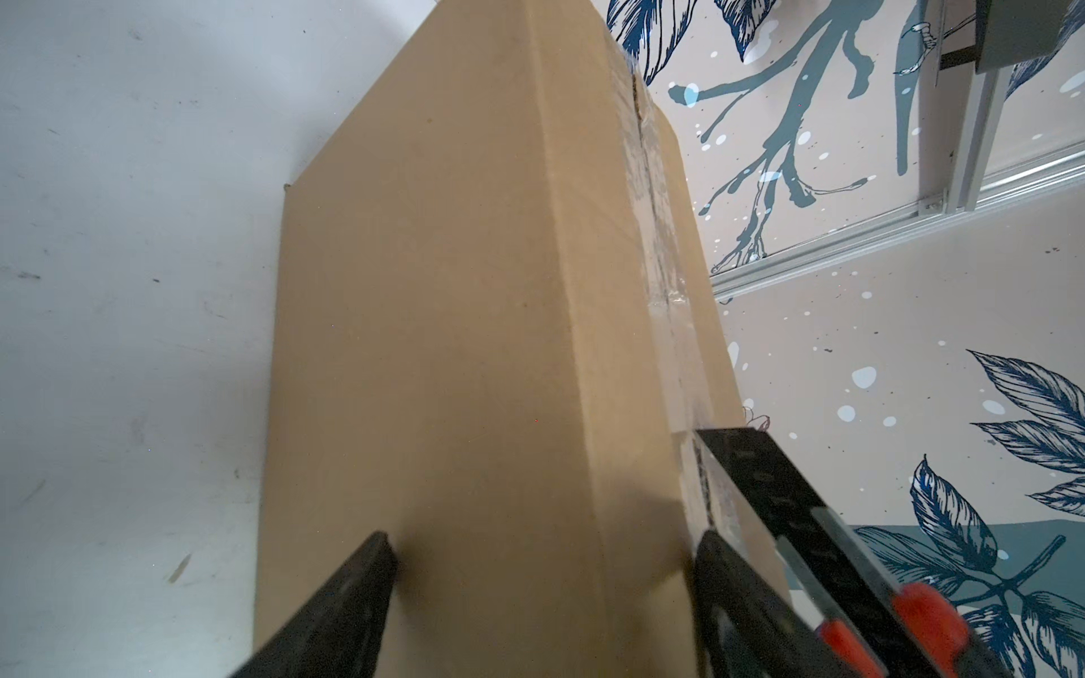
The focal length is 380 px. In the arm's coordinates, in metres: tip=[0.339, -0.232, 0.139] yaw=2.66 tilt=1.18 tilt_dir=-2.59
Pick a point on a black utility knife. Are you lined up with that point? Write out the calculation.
Black utility knife: at (787, 510)
Where the gripper would land if lowered straight down: (537, 550)
Error right in the image: about 0.047 m
Error up in the image: about 0.008 m
Image right, in the arm's axes = (cos(yaw), sin(yaw)) = (cos(2.66), sin(2.66)) = (-0.886, 0.463)
Image up, in the arm's axes = (-sin(yaw), cos(yaw)) = (-0.463, -0.886)
Move = error right * image right + error up * image up = 0.047 * (-0.886, 0.463) + 0.008 * (-0.463, -0.886) = (-0.045, 0.015) m
Goal = tip + move = (0.339, -0.232) + (-0.045, 0.015) = (0.294, -0.217) m
Length of the move = sqrt((-0.045)^2 + 0.015^2) = 0.047 m
Lined up (within 0.02 m)? 0.047 >= 0.02, so no
